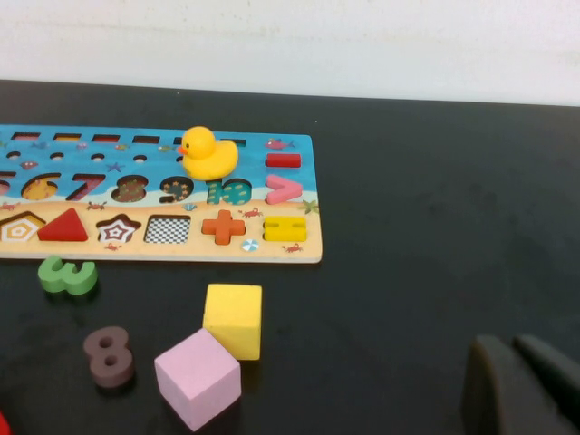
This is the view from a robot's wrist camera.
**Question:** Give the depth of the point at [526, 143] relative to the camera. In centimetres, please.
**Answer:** About 53.3 centimetres.

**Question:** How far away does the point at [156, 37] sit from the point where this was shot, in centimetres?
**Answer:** About 56.0 centimetres.

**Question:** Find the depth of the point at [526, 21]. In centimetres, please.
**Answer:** About 54.7 centimetres.

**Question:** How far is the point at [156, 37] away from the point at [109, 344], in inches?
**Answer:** About 13.9 inches.

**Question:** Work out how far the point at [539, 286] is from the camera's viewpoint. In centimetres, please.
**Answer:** About 39.0 centimetres.

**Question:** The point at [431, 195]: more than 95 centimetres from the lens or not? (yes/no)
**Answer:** No.

